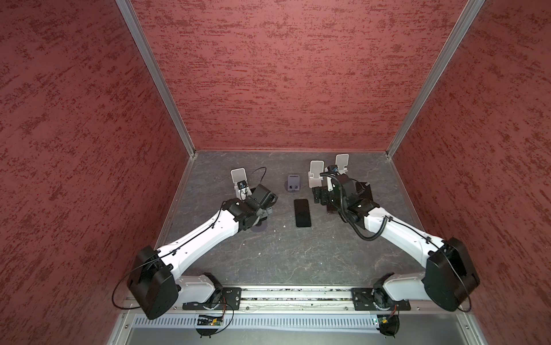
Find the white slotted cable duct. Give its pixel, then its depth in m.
(279, 325), 0.716 m
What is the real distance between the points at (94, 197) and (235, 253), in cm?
51.1
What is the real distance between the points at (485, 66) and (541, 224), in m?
0.51
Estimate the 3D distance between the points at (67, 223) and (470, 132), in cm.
128.0
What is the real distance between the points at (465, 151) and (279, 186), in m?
0.77
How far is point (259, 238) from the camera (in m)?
0.90
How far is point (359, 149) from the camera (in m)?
1.27
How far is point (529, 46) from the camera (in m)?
0.57
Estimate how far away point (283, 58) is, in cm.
84.9
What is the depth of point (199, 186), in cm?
107.5
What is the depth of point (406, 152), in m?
1.12
